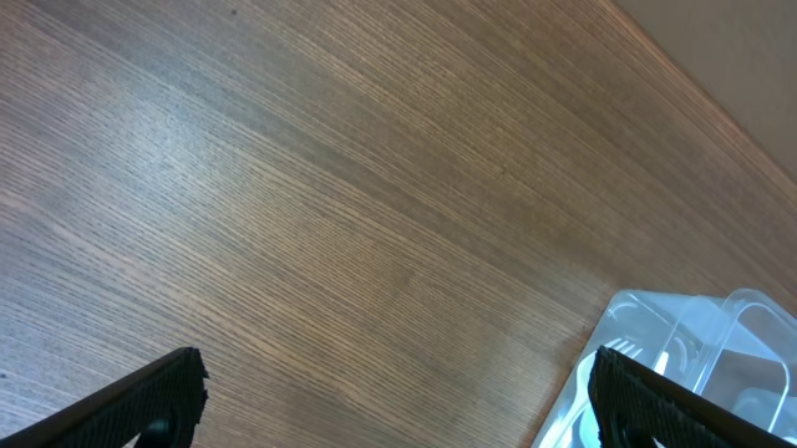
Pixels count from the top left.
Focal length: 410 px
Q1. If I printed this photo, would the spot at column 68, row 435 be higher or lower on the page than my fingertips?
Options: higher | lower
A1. lower

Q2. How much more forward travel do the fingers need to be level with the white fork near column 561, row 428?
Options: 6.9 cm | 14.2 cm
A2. 14.2 cm

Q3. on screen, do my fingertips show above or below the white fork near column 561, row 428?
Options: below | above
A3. above

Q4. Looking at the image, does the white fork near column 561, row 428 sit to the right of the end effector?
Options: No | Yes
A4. Yes

